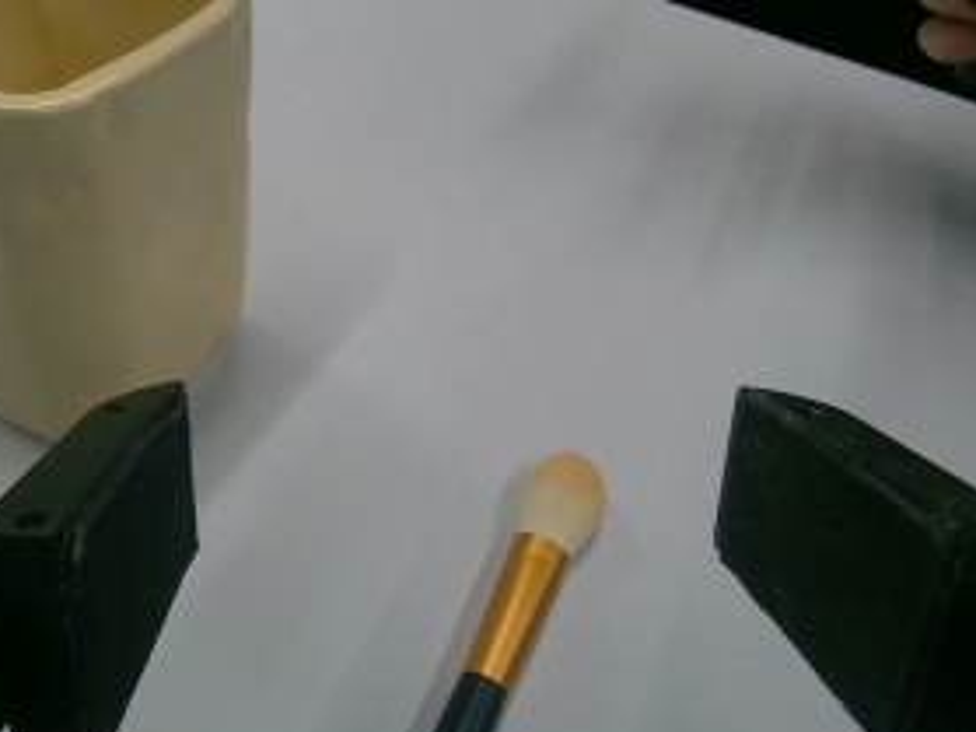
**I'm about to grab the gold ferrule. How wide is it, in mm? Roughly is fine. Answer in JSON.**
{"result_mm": 15}

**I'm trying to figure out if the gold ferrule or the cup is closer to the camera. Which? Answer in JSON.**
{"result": "cup"}

